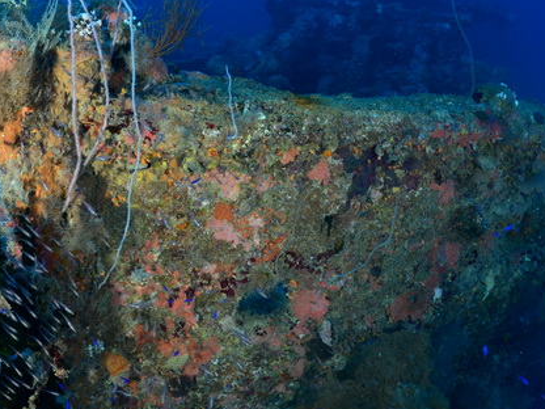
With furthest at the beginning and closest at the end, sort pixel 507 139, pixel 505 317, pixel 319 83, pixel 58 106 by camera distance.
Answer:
pixel 319 83
pixel 505 317
pixel 507 139
pixel 58 106

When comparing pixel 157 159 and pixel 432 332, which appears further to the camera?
pixel 432 332

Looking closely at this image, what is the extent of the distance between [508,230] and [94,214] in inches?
190

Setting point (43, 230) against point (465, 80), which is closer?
point (43, 230)

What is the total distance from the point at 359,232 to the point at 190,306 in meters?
1.77

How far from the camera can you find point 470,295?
295 inches

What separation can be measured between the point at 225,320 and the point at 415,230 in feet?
7.10

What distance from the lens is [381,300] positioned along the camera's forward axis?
21.6ft

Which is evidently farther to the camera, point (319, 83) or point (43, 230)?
point (319, 83)

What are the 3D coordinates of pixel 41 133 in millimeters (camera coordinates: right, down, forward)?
(-1967, -608, 4918)

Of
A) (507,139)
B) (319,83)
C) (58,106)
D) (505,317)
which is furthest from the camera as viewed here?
(319,83)

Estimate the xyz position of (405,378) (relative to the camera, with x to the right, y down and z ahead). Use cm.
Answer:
(135, 181, 662)

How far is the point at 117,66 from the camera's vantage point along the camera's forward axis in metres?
4.91

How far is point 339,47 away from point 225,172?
879 cm

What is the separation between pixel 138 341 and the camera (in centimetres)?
554

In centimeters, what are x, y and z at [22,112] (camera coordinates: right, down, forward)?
(-212, -79, 490)

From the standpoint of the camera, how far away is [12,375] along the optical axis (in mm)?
4571

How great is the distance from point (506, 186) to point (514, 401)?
15.2 feet

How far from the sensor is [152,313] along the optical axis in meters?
5.48

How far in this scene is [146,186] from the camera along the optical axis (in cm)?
509

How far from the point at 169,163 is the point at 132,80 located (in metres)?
0.80

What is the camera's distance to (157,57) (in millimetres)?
5087

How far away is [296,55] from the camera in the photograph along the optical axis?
12864 mm
